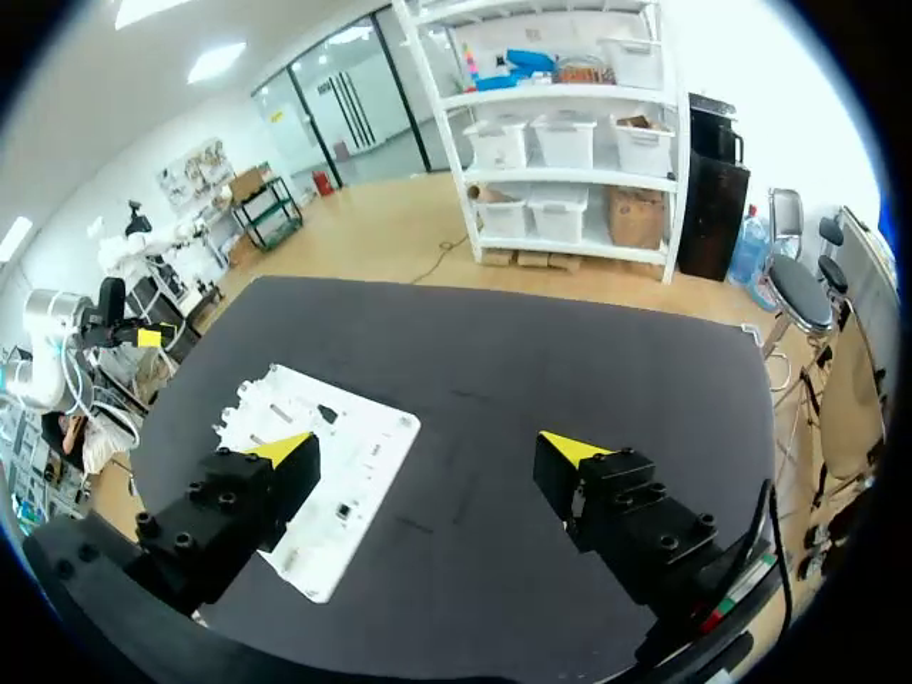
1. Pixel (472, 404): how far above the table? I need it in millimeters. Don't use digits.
Zero millimetres
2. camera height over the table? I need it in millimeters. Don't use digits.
Three hundred seven millimetres
